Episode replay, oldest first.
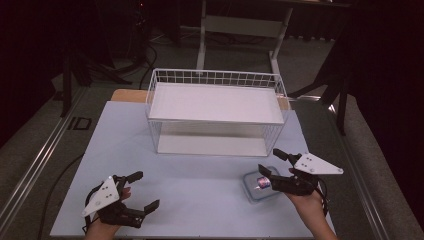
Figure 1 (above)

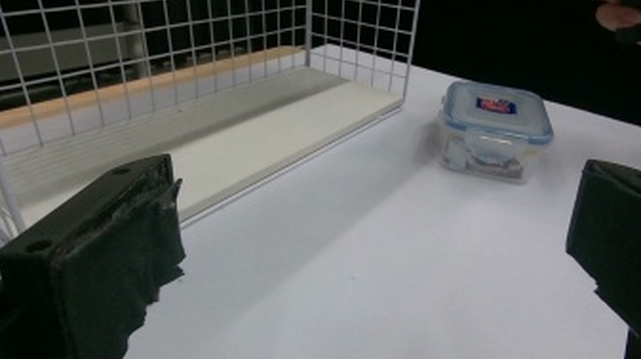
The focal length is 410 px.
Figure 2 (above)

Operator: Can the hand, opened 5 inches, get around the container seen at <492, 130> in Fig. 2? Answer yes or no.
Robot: yes
